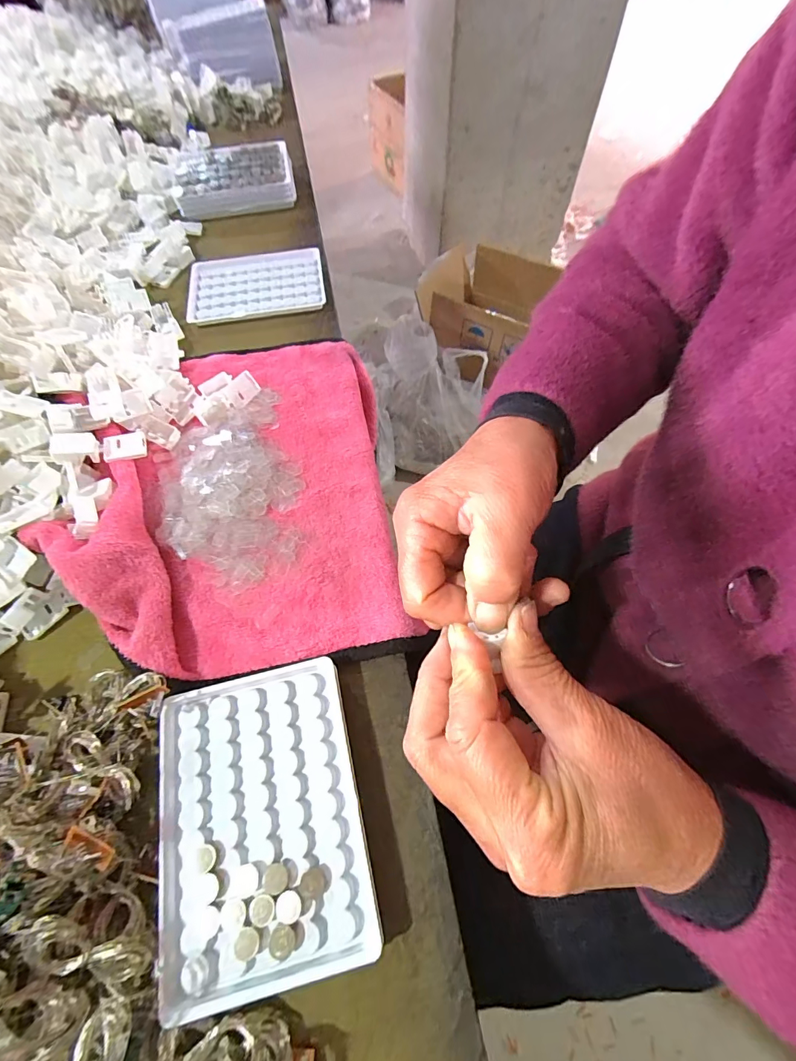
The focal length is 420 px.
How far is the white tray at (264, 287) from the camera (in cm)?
40.9
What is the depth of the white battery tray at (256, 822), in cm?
20.8
